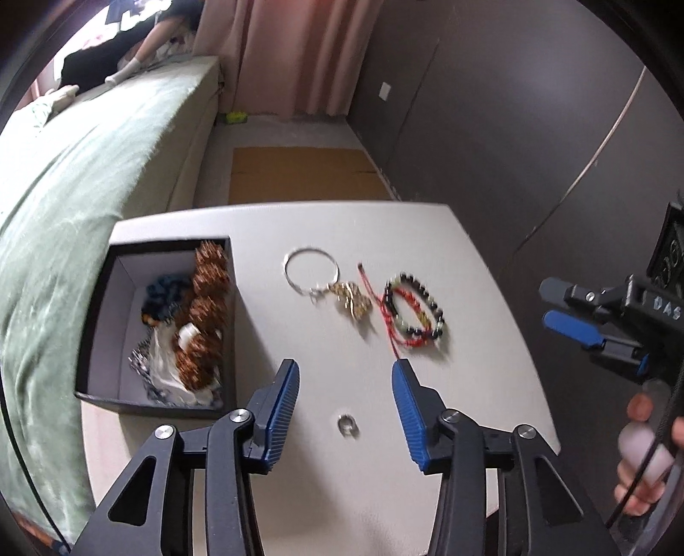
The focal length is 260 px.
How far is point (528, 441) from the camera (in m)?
0.06
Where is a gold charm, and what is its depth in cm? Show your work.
Pixel: (347, 292)
Edge pixels: (339, 282), (366, 313)
Apparent size = sqrt((366 - 339)**2 + (313 - 282)**2) = 41 px
True size ~ 3.5 cm
Depth = focal length * true size / apparent size = 260 * 3.5 / 41 = 22.2 cm
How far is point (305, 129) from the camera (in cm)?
126.3
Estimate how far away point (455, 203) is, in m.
0.76
